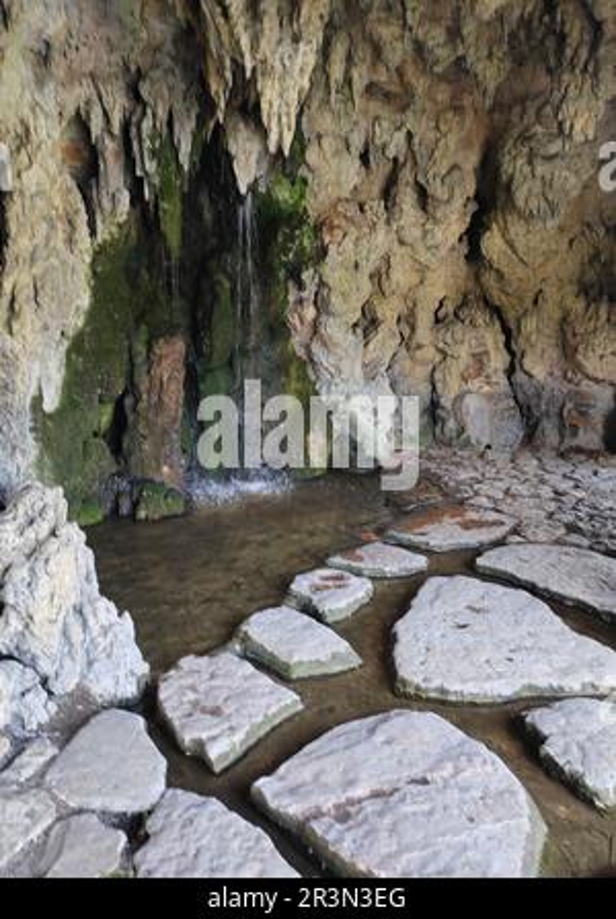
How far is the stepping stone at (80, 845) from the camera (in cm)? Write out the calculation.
Endpoints: (49, 844), (128, 844)
Physical span: about 27.2 cm
Span in pixels = 128 - 49 = 79 px
Focal length: about 670 px
Depth = focal length * physical span / span in pixels = 670 * 27.2 / 79 = 230.7 cm
